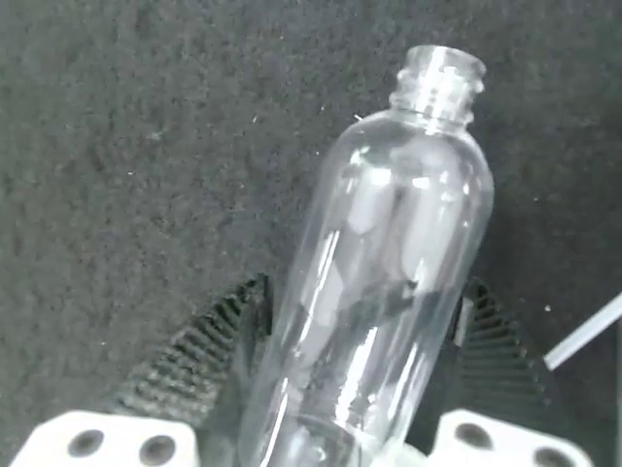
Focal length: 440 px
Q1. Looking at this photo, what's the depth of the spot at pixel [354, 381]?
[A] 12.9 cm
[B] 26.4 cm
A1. [A] 12.9 cm

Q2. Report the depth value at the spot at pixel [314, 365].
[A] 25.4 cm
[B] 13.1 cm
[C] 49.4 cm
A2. [B] 13.1 cm

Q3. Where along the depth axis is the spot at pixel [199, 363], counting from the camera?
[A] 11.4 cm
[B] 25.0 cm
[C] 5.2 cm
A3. [A] 11.4 cm

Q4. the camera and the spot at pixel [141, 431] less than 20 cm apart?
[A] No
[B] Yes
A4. [B] Yes

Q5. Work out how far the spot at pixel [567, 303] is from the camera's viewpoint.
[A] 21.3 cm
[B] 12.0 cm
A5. [B] 12.0 cm

